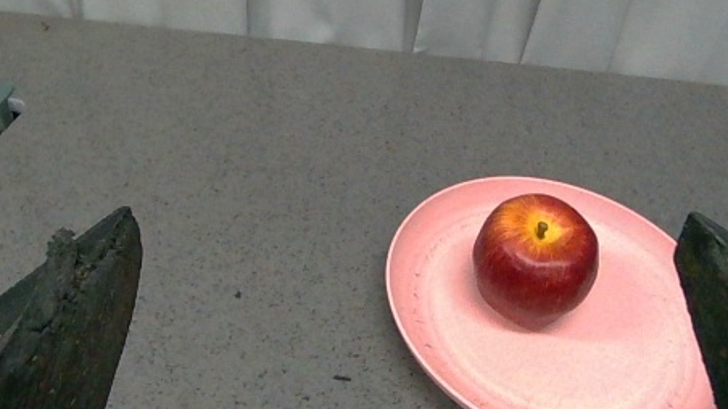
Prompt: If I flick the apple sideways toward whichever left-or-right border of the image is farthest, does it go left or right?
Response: left

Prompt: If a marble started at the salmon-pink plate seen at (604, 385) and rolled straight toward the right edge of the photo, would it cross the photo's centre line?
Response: no

